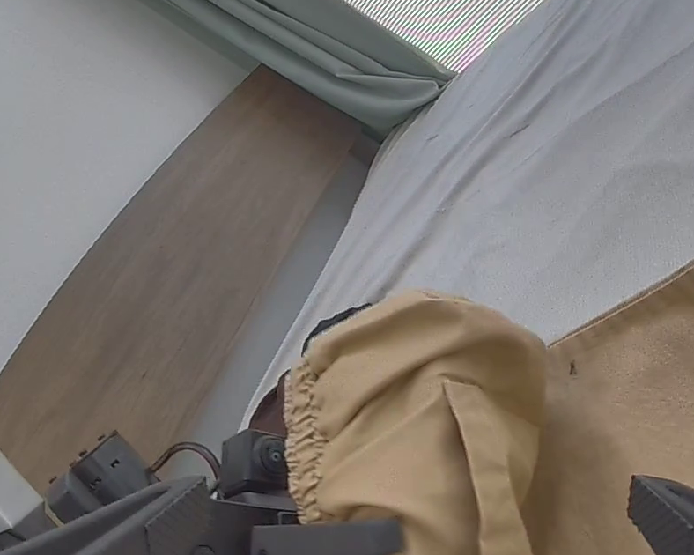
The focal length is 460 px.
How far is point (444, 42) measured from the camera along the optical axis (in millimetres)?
1179

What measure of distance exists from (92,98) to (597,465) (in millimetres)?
1356

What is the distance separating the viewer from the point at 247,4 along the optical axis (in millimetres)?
1162

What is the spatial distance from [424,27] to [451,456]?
128.0 cm

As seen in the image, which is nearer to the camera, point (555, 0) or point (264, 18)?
point (555, 0)

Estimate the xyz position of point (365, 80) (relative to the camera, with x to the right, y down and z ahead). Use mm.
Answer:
(44, -553, 1225)

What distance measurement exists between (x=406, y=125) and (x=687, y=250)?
1.109 m

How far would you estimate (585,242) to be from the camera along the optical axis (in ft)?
1.119

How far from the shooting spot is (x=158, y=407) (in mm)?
917

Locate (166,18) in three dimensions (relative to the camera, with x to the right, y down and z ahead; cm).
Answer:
(-59.5, -80.5, 130.0)

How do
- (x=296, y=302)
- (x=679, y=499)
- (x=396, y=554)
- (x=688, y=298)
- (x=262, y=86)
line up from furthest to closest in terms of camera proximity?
(x=262, y=86)
(x=296, y=302)
(x=688, y=298)
(x=396, y=554)
(x=679, y=499)

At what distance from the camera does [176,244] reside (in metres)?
1.064

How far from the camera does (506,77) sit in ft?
2.518

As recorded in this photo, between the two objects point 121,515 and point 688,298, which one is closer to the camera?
point 121,515

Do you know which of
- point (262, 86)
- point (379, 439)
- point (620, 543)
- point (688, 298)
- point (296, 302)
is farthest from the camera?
point (262, 86)

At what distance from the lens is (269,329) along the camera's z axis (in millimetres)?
1089

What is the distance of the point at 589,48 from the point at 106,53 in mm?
1264

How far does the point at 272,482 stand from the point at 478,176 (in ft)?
1.690

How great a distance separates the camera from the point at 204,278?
1.064 metres

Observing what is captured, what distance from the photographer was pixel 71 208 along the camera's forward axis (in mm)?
1006

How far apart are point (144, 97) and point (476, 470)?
1.330 meters

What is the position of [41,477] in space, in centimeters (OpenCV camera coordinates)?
(-59.5, 38.3, 77.1)
